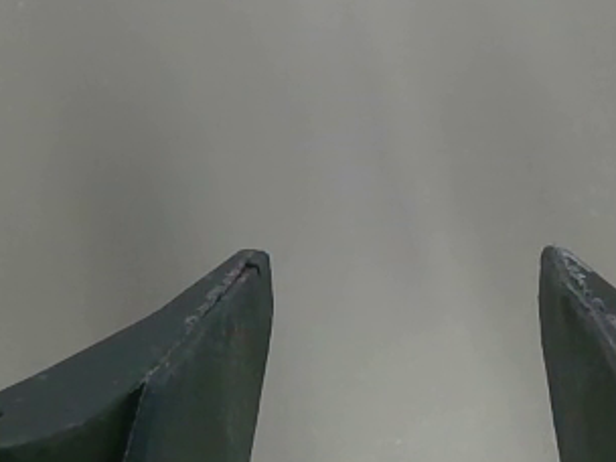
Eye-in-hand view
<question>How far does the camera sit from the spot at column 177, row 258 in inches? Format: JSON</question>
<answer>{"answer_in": 11.5}</answer>
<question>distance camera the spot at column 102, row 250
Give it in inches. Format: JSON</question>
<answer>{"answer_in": 11.5}</answer>
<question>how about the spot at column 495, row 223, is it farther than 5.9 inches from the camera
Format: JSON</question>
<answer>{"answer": true}</answer>
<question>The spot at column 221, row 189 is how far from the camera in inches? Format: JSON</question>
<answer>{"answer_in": 11.5}</answer>
